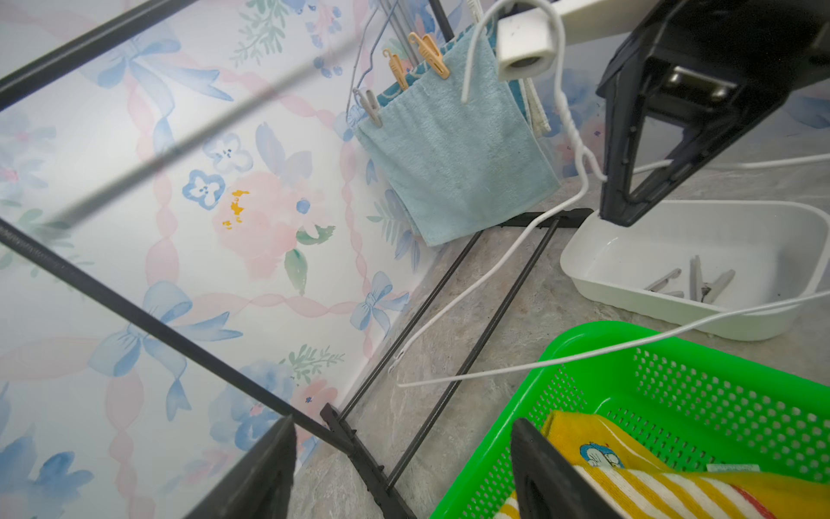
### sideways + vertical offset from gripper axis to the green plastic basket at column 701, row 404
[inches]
Right by 11.0 in; down by 5.8 in

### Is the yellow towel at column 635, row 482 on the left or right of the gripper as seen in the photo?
Right

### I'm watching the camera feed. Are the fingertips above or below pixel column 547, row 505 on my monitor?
Above

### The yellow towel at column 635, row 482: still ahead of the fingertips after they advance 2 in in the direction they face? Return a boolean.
True

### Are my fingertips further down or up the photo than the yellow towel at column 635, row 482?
Up

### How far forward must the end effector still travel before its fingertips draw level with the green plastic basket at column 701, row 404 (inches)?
5.0 in

